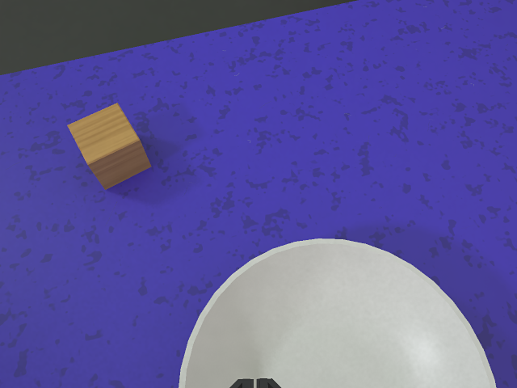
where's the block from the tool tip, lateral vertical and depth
9.1 centimeters to the left, 6.8 centimeters up and 14.9 centimeters forward from the fingertips.

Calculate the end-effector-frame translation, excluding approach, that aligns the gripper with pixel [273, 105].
Translate 1.6 centimeters to the right and 9.8 centimeters up.

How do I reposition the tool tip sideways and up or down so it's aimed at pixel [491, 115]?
Roughly 18.5 centimeters to the right and 9.0 centimeters up.

